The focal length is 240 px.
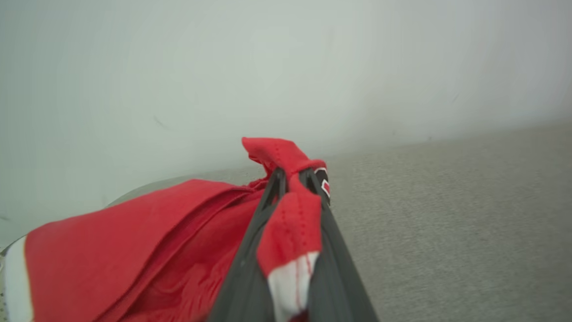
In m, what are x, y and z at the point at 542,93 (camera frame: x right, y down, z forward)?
(0.523, -0.139, 0.460)

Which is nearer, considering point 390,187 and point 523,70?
point 390,187

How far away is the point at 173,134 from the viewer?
1.312ft

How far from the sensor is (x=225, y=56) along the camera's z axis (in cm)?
35.5

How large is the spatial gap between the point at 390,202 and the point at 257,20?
29.8cm

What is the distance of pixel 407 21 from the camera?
0.366 m

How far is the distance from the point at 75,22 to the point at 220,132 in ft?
0.779

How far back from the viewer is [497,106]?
463 millimetres

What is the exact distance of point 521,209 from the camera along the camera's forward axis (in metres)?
0.226

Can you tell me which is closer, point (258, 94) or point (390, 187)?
point (390, 187)

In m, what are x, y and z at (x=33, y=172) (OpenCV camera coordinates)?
(-0.430, 0.019, 0.389)

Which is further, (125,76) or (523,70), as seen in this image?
(523,70)

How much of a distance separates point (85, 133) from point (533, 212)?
59.2 cm

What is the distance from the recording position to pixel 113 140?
38.8cm

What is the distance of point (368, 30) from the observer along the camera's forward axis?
366 mm

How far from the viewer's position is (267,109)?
404 millimetres

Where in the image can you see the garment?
(122, 245)

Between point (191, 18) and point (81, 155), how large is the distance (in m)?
0.288
